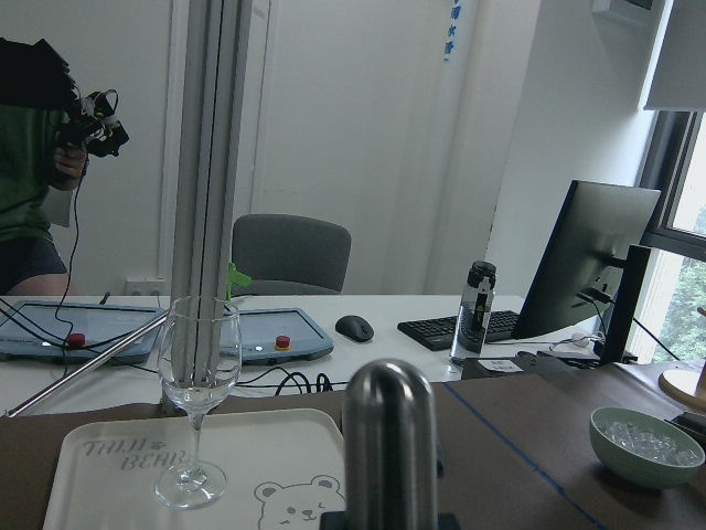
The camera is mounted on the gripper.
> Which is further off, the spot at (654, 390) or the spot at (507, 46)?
spot at (507, 46)
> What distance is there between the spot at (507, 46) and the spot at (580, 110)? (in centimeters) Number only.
47.7
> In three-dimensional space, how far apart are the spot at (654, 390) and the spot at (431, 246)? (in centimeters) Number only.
181.6
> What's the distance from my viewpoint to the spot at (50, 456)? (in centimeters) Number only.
54.0
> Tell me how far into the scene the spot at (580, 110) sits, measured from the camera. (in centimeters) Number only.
241.9
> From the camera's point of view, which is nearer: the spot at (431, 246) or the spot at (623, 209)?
spot at (623, 209)
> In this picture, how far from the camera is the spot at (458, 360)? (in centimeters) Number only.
116.3
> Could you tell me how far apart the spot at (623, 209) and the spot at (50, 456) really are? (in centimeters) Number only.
111.4
